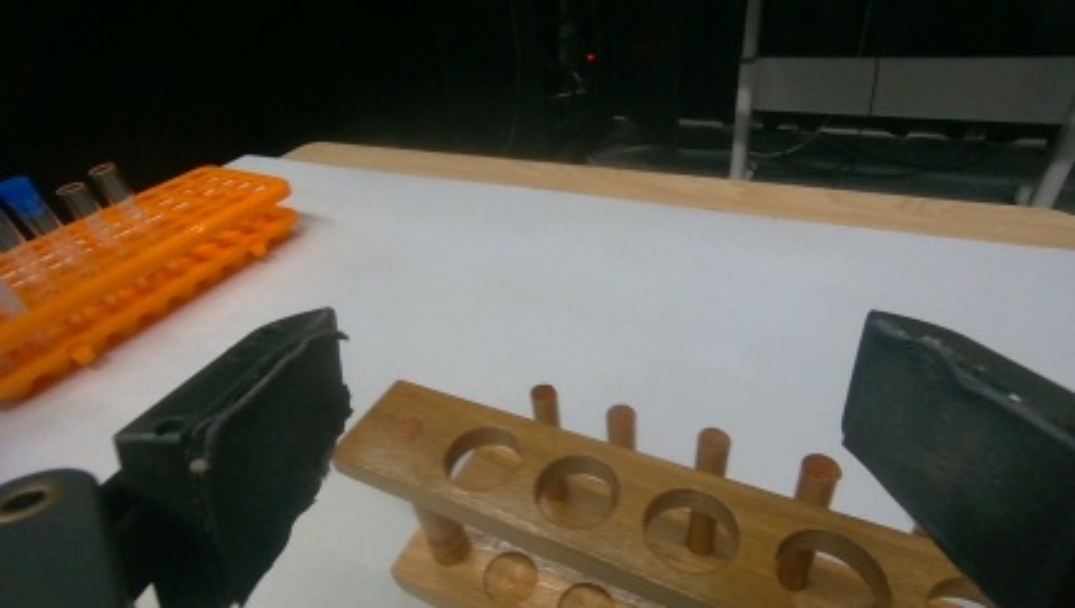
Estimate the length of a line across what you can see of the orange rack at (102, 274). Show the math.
Physical span: about 8.4 cm
Edge pixels: (99, 210), (156, 318)
Apparent span = sqrt((156 - 99)^2 + (318 - 210)^2) = 122 px
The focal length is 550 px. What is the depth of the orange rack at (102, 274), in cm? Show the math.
Distance from the camera = focal length * physical span / apparent span = 550 * 8.4 / 122 = 37.9 cm
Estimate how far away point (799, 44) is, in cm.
166.2
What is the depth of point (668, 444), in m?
0.26
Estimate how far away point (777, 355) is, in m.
0.29
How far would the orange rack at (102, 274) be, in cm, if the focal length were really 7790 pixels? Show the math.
Distance from the camera = focal length * physical span / apparent span = 7790 * 8.4 / 122 = 536.4 cm
